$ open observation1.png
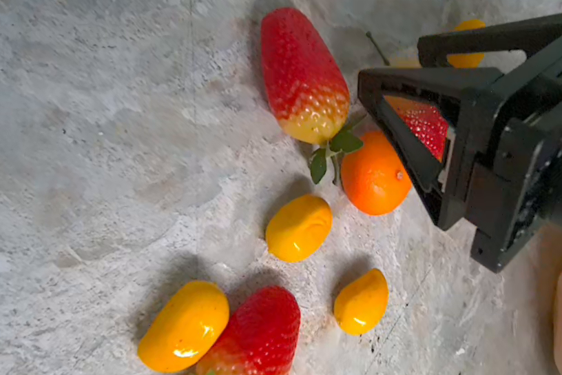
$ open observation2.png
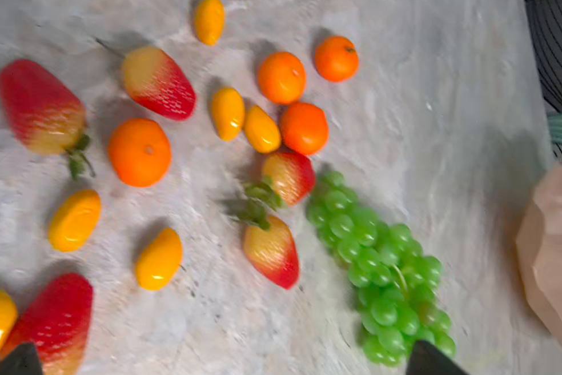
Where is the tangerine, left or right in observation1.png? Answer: right
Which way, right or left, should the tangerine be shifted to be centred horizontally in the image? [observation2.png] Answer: right
